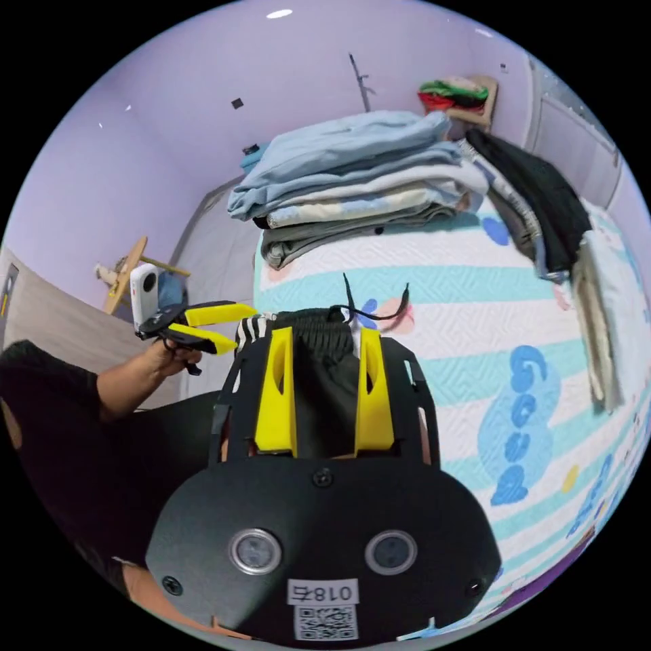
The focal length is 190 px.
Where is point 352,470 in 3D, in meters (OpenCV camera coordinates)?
(0.008, 0.040, 0.046)

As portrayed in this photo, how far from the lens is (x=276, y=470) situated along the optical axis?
0.046 meters

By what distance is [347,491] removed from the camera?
4.1 cm

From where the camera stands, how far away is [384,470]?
0.149 ft

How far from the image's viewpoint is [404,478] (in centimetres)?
4.3

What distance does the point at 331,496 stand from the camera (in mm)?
40

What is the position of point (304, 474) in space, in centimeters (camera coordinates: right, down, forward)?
(-0.5, 4.1, 4.5)

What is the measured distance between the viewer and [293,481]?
1.70 inches

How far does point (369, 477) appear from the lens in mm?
44

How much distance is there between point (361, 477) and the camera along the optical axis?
0.146 ft

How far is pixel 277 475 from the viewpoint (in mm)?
44

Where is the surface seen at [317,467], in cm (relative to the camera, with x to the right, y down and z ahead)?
(-0.2, 3.9, 4.7)
